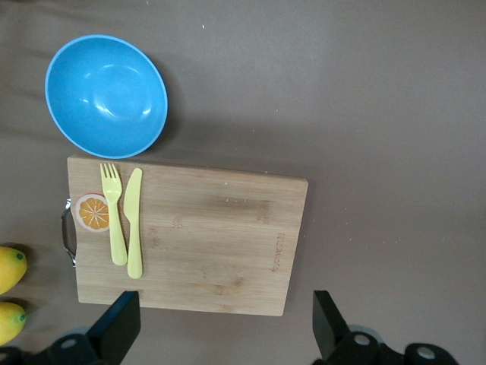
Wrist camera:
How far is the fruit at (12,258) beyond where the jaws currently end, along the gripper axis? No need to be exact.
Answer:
About 24 cm along the axis.
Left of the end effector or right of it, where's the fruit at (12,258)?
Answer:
Should be left.
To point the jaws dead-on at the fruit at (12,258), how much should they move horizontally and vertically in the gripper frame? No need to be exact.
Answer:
It's 32 cm left and 6 cm down.
